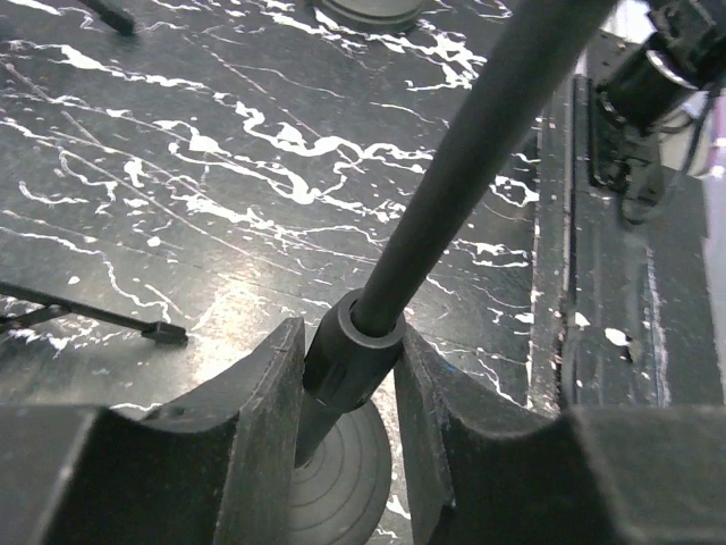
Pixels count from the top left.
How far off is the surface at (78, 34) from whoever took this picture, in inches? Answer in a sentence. The camera sees the surface at (78, 34) at a depth of 12.6 in.
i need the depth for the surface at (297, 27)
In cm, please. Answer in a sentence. The distance from the camera to the surface at (297, 27) is 37.0 cm.
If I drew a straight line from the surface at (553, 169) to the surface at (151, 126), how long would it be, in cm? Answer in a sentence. The real-world distance between the surface at (553, 169) and the surface at (151, 126) is approximately 31.7 cm.
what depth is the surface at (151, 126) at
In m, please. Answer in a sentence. From the viewpoint of this photo, the surface at (151, 126) is 0.305 m away.
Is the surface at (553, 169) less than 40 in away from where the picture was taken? yes
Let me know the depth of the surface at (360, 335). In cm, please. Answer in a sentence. In this image, the depth of the surface at (360, 335) is roughly 12.1 cm.
